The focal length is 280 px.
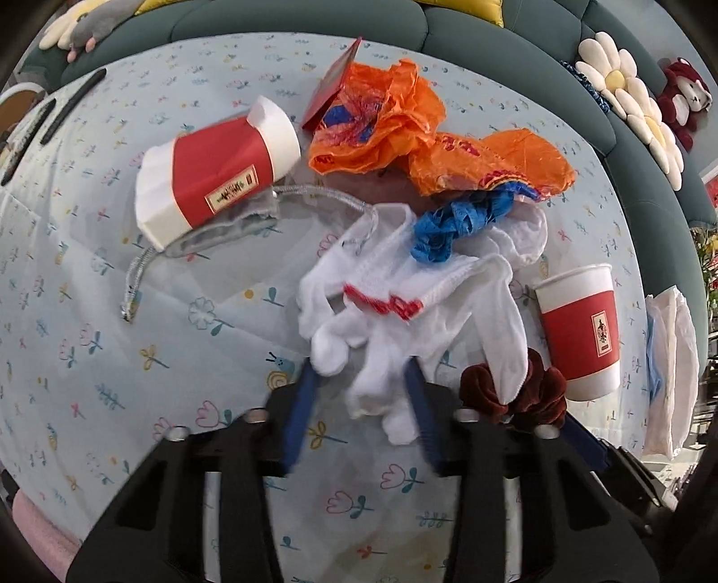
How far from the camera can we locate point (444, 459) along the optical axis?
6.2 cm

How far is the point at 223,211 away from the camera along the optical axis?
127 millimetres

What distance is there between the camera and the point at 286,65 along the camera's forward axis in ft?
0.65

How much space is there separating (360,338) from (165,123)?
0.23 metres

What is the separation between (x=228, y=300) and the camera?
0.13m

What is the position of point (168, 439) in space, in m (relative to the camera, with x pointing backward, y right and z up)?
(-0.060, -0.059, -0.046)

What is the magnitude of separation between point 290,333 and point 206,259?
63mm

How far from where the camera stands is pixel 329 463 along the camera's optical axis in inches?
4.48

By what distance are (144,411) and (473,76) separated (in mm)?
448

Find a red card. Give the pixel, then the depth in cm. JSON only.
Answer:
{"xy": [332, 90], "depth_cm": 14.1}

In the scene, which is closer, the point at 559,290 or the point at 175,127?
the point at 559,290

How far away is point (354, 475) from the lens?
114mm

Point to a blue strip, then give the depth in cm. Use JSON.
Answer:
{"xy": [457, 224], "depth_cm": 12.9}

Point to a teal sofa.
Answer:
(292, 14)

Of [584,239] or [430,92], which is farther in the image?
[584,239]

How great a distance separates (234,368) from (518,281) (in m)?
0.18

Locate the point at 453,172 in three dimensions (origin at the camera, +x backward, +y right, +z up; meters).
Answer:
(-0.125, 0.047, 0.060)

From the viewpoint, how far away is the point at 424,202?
0.549ft

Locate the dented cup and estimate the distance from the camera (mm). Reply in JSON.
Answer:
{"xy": [210, 170], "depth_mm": 104}

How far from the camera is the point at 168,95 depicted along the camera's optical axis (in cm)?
16.6

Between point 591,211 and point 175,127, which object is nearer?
point 175,127
